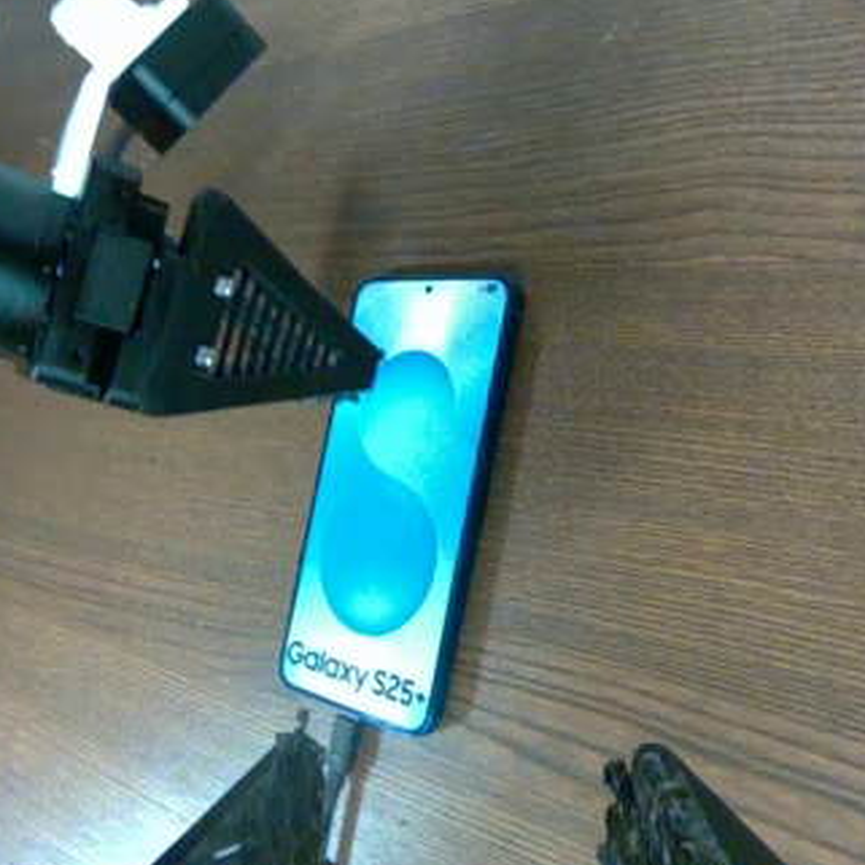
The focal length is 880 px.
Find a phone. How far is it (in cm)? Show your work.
Pixel: (400, 489)
Endpoints: (357, 713), (443, 279)
Size in the image = √((443 − 357)² + (713 − 279)²) = 442 px
Actual size ≈ 15.6 cm
Distance = focal length × actual size / size in the image = 880 × 15.6 / 442 = 31.1 cm
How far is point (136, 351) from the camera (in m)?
0.24
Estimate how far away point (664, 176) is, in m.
0.28
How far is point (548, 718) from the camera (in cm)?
27.4
